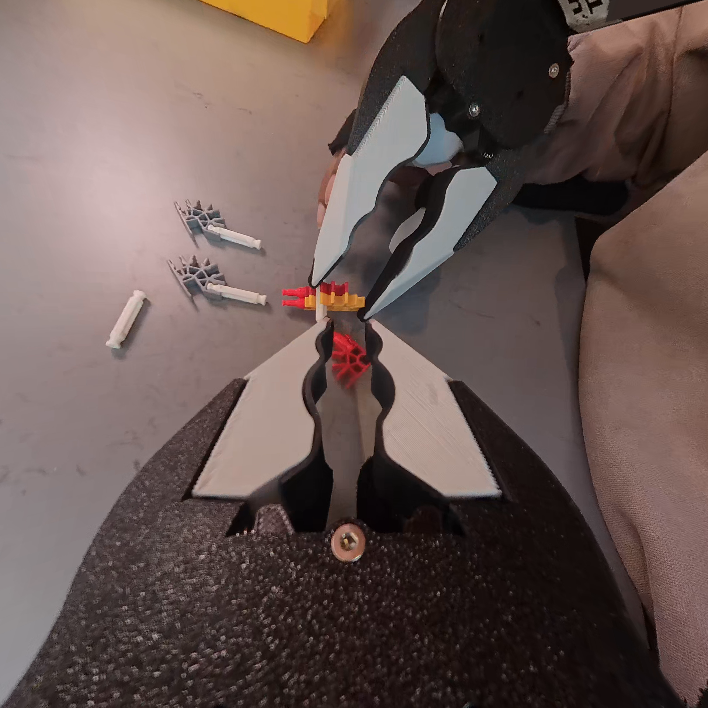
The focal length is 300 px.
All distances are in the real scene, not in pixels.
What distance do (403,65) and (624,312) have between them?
199mm

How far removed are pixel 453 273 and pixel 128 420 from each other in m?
0.222

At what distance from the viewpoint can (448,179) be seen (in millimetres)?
156

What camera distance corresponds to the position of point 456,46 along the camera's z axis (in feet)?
0.428

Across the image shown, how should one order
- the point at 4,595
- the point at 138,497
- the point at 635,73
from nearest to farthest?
the point at 138,497
the point at 4,595
the point at 635,73

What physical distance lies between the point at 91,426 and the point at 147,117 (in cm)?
23.0

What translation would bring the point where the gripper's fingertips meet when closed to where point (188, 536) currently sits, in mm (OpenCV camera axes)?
(-31, 49, -96)

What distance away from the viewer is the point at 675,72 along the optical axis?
214 mm

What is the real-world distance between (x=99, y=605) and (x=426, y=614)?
0.170 ft

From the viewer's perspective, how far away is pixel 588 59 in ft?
0.662

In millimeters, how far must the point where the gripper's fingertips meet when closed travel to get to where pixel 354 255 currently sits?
82

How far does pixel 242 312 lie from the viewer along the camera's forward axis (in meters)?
0.177

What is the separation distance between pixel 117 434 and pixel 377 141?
184 millimetres

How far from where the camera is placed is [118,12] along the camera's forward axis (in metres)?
0.265

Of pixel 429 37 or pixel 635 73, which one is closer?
pixel 429 37

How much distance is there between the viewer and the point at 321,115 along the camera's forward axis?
26.9 centimetres

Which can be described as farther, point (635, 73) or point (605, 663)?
point (635, 73)

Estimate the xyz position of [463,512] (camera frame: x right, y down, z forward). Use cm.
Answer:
(2.2, 3.3, 6.1)

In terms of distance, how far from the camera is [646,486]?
0.156 meters

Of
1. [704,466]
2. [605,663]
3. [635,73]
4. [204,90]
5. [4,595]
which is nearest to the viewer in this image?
[605,663]

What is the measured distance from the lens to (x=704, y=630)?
125 millimetres

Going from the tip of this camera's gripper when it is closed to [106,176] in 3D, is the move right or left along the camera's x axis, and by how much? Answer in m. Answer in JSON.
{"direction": "left", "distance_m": 0.162}

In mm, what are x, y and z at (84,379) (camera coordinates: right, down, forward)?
(-131, 13, 145)

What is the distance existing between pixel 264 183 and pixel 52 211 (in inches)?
5.05

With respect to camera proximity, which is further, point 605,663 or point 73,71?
point 73,71

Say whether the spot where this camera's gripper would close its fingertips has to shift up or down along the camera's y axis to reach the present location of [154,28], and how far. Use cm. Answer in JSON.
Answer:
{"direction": "up", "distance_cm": 27.9}

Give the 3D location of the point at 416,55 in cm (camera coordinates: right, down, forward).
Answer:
(2.8, -13.2, 13.2)
